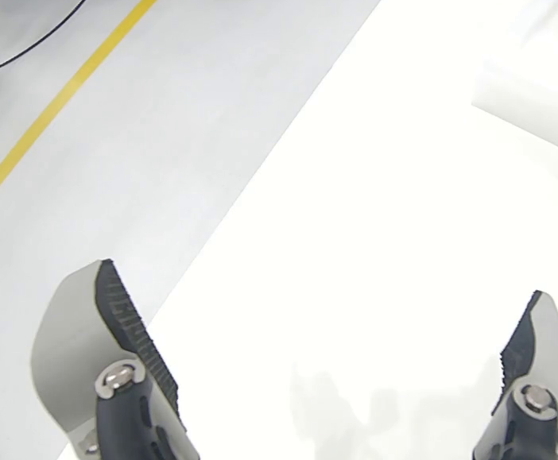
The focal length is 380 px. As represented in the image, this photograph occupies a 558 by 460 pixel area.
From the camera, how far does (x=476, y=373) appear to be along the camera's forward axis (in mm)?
212

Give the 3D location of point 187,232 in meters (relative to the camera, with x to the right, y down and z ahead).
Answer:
(-0.263, 0.009, 1.157)

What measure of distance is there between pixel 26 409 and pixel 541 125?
1.353m

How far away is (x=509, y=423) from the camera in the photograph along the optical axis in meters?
0.074

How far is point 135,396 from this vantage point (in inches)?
3.32

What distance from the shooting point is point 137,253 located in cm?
118.8

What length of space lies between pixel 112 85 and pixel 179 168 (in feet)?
1.911

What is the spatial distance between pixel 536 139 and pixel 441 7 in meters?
0.170

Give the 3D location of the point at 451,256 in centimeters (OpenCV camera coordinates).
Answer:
(11.8, 1.7, 25.1)

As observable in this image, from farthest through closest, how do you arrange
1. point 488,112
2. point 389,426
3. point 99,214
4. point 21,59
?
point 21,59 > point 99,214 > point 488,112 > point 389,426

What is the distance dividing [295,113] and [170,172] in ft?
1.430

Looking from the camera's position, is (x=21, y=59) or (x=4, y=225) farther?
(x=21, y=59)

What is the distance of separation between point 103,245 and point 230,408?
44.03 inches

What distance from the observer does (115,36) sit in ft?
5.827

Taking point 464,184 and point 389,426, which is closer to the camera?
point 389,426

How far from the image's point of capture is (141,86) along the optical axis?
1.550 metres

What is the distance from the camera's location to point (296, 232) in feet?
0.966

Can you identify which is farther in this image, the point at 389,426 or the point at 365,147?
the point at 365,147

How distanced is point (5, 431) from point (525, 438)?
1.404 m

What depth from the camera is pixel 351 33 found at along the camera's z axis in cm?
131.7

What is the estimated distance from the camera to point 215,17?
1.604m

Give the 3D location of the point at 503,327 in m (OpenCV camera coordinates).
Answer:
(0.142, 0.061, 0.219)

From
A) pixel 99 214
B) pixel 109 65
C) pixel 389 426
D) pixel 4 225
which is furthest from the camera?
pixel 109 65
